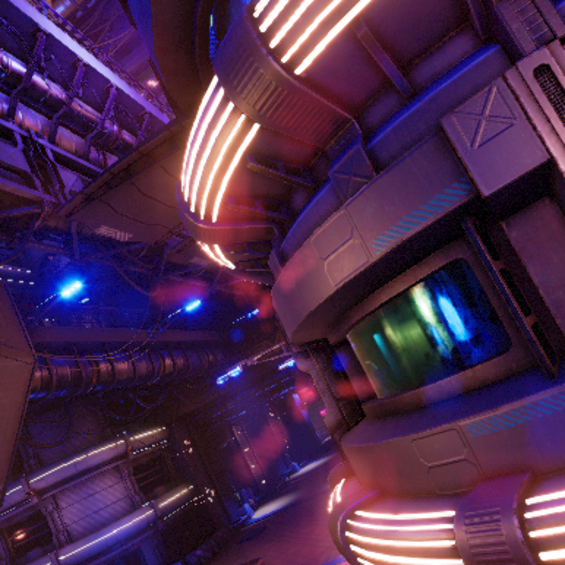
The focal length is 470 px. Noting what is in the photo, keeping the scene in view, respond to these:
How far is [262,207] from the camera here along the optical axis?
6.05 m

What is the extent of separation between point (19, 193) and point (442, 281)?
11383mm

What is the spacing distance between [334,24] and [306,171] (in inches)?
61.5

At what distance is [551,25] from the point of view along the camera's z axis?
12.4 ft

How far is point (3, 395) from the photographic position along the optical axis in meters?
13.2

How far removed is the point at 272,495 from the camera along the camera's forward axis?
3911cm

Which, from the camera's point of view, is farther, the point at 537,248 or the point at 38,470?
the point at 38,470

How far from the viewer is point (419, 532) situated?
394 centimetres

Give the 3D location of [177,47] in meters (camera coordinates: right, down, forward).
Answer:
(-1.56, -3.42, 7.54)

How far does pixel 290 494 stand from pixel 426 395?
1367 inches

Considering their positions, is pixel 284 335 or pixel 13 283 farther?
pixel 13 283

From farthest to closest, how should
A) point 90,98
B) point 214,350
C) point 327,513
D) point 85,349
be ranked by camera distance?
1. point 214,350
2. point 327,513
3. point 85,349
4. point 90,98

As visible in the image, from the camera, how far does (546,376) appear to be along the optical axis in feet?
12.9

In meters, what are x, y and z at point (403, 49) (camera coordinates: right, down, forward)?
(1.06, -2.00, 4.45)

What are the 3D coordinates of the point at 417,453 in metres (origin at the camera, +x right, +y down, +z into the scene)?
(1.38, 1.76, 4.59)

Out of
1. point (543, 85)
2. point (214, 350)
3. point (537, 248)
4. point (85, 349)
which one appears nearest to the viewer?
point (543, 85)

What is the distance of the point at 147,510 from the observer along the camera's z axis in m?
27.1

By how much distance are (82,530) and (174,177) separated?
2352 cm

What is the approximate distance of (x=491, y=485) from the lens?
3.81 m

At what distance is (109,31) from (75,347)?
125 ft

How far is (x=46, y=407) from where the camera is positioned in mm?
27773

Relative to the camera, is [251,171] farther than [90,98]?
No

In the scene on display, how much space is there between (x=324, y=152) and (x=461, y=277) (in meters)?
1.96
